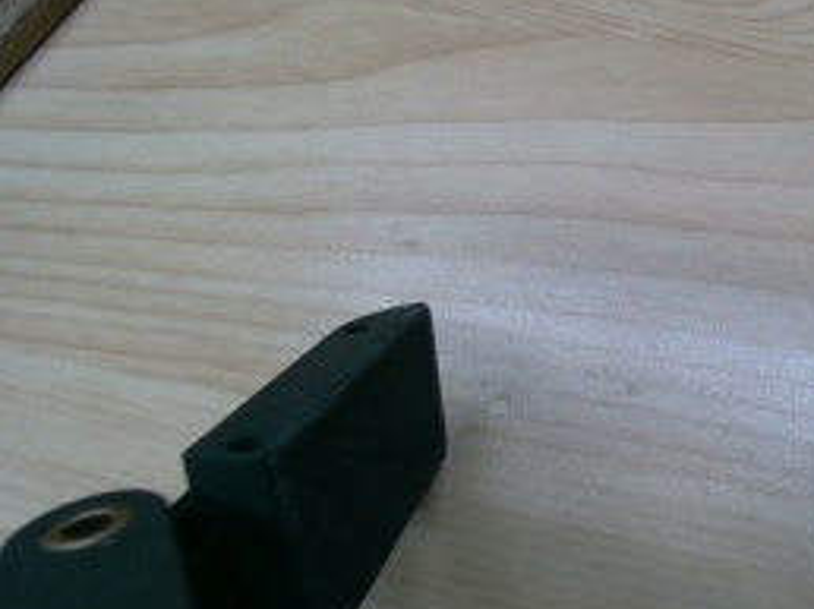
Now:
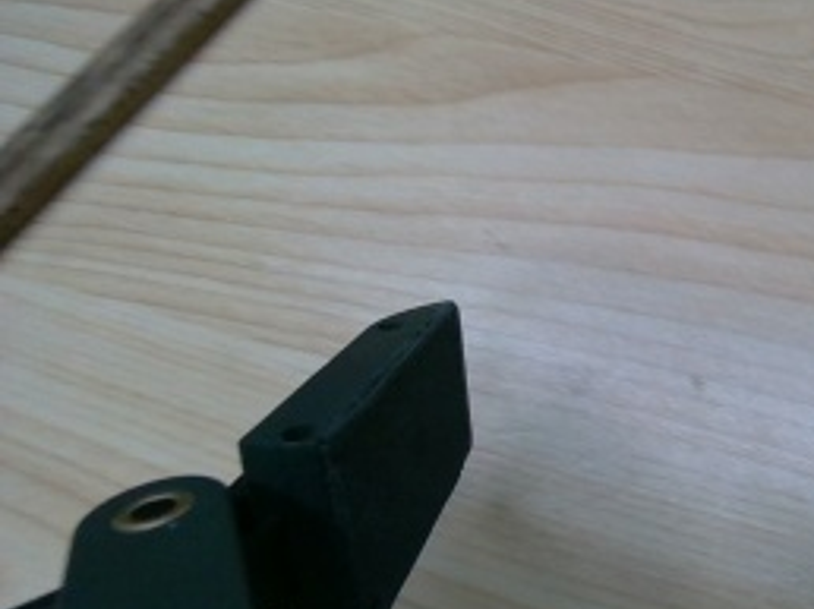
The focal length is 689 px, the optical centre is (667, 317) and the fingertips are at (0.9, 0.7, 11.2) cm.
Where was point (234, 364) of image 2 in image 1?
[101, 402]
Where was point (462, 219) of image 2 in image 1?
[361, 214]
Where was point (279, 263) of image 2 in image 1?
[151, 279]
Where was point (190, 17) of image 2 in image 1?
out of view
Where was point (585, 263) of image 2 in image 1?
[503, 257]
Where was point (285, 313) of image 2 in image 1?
[159, 339]
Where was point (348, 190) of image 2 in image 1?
[230, 189]
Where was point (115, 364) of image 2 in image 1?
out of view
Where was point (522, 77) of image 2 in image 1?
[428, 44]
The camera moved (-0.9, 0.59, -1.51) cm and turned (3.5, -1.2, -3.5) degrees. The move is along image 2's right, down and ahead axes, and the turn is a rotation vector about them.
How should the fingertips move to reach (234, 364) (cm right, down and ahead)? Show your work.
In image 1: (101, 402)
Lens distortion: small
Without the rotation = (101, 402) rotated by (-3.5, 1.2, 3.5) degrees = (115, 409)
Disparity in x = 115 - 234 = -119 px
Pixels from centre = 115 - 667 = -552 px
Depth = (focal length × move right - pixels from centre × move ahead) / disparity = (689 × (-0.9) - (-552) × (-1.51)) / (-119) = (-620.1 - 833.52) / (-119) = -1453.62 / (-119) = 12.2 cm
Right of the camera = (x - centre x) × depth / focal length = (234 - 667) × 12.2 / 689 = -7.7 cm
Down from the camera = (y - centre y) × depth / focal length = (364 - 317) × 12.2 / 689 = 0.8 cm
From the fingertips = (right, down, depth) - fingertips = (-7.7, 0.8, 12.2) - (0.9, 0.7, 11.2) = (-8.6, 0.1, 1.0) cm
Between the fingers? no
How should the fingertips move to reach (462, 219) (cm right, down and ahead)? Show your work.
In image 1: (361, 214)
Lens distortion: small
Without the rotation = (361, 214) rotated by (-3.5, 1.2, 3.5) degrees = (386, 240)
Disparity in x = 386 - 462 = -76 px
Pixels from centre = 386 - 667 = -281 px
Depth = (focal length × move right - pixels from centre × move ahead) / disparity = (689 × (-0.9) - (-281) × (-1.51)) / (-76) = (-620.1 - 424.31) / (-76) = -1044.41 / (-76) = 13.7 cm
Right of the camera = (x - centre x) × depth / focal length = (462 - 667) × 13.7 / 689 = -4.1 cm
Down from the camera = (y - centre y) × depth / focal length = (219 - 317) × 13.7 / 689 = -1.9 cm
From the fingertips = (right, down, depth) - fingertips = (-4.1, -1.9, 13.7) - (0.9, 0.7, 11.2) = (-5.0, -2.6, 2.5) cm
Between the fingers? no
